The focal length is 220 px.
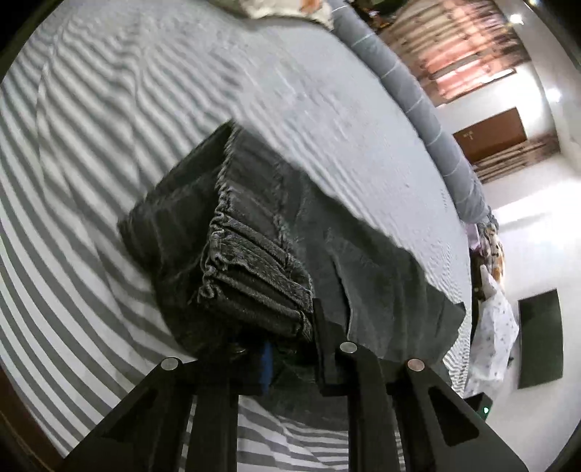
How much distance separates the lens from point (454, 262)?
0.675 m

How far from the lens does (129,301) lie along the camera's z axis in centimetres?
10.7

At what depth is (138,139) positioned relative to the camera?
0.127 meters

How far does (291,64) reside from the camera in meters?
0.293

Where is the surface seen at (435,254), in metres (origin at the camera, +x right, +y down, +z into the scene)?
(0.374, 0.026, 0.498)

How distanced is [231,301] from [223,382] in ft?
0.112

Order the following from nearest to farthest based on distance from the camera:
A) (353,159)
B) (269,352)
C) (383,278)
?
(269,352) < (383,278) < (353,159)

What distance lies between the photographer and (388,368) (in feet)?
0.215

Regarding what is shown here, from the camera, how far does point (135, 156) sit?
0.124 meters

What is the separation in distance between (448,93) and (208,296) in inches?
156.00

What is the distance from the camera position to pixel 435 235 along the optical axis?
541mm

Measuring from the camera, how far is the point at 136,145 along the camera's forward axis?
0.412 ft

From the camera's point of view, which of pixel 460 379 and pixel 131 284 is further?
pixel 460 379

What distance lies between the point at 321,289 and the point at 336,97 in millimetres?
365

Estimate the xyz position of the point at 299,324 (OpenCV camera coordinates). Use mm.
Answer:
(3, 34, 91)

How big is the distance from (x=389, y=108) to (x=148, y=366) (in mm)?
902

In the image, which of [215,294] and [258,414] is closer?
[215,294]
